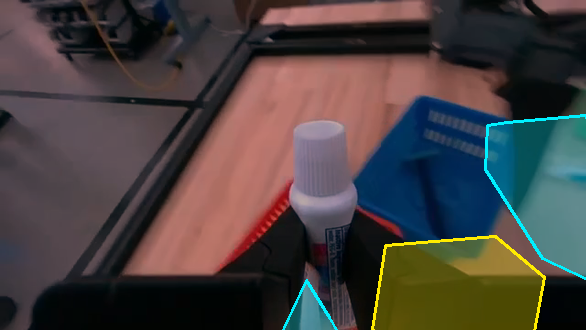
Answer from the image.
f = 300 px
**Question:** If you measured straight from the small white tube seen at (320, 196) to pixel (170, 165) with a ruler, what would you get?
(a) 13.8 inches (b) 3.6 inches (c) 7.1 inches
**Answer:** a

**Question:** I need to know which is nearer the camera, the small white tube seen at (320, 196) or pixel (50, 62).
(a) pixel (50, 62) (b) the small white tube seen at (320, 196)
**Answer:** b

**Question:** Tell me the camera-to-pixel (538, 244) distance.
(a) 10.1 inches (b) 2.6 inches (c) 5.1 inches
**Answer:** a

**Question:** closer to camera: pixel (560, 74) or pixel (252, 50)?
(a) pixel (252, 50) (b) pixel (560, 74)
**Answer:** b

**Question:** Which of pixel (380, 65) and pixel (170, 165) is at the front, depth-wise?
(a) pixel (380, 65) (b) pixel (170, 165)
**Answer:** b

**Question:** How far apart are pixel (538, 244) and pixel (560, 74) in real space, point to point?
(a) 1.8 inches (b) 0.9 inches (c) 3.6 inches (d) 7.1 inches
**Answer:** d

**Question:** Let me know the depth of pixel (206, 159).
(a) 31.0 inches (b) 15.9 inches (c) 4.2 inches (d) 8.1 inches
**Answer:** b

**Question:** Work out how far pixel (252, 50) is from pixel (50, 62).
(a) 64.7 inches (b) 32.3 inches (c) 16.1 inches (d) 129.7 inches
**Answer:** d

